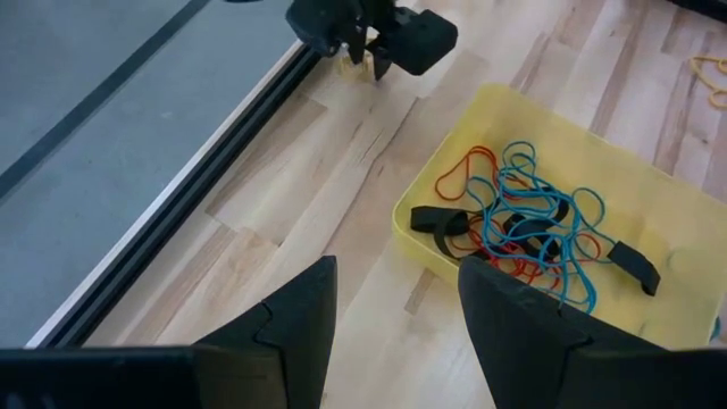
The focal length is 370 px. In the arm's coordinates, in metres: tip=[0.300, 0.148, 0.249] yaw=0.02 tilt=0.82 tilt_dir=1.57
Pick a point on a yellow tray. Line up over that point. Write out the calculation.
Yellow tray: at (665, 217)
Spot straight below the gripper: (372, 354)
Offset right in the picture ≈ 0.302 m
Offset up in the picture ≈ 0.131 m
Picture right, in the arm's axes = (cos(yaw), sin(yaw)) = (cos(0.02), sin(0.02)) = (1.000, 0.020)
Picture up, in the arm's axes = (-sin(yaw), cos(yaw)) = (-0.020, 1.000)
Move = offset right · picture right + offset up · picture up = 0.302 · (1.000, 0.020) + 0.131 · (-0.020, 1.000) = (0.299, 0.137) m
Goal = tip + move = (0.300, 0.148) + (0.299, 0.137) = (0.599, 0.285) m
Length of the move = √(0.299² + 0.137²) = 0.329 m
Lined up already (within 0.02 m)? 0.329 ≥ 0.02, so no
